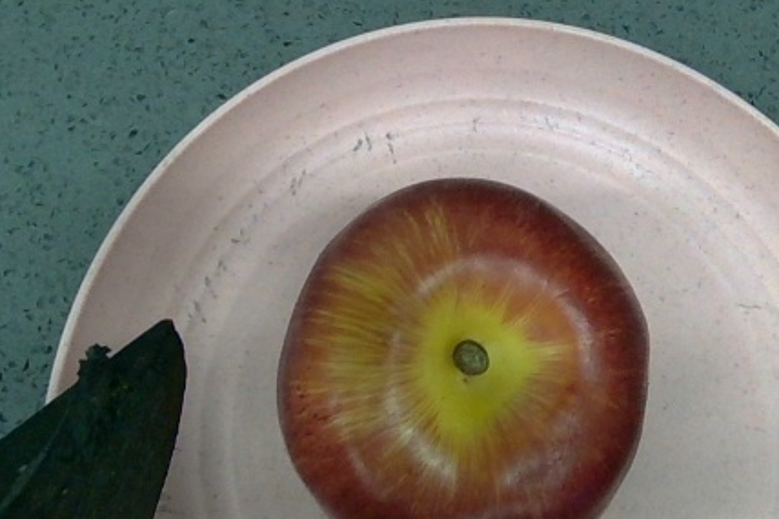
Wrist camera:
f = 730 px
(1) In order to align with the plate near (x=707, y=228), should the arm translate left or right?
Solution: Right.
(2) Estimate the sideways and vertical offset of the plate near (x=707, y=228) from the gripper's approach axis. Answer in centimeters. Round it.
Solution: 8 centimeters to the right, 4 centimeters down.
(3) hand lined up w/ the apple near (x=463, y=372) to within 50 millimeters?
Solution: Yes.
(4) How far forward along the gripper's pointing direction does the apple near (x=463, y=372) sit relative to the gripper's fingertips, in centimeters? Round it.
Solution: 2 centimeters.
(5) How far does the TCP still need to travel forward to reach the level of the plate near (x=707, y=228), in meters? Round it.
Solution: 0.11 meters.
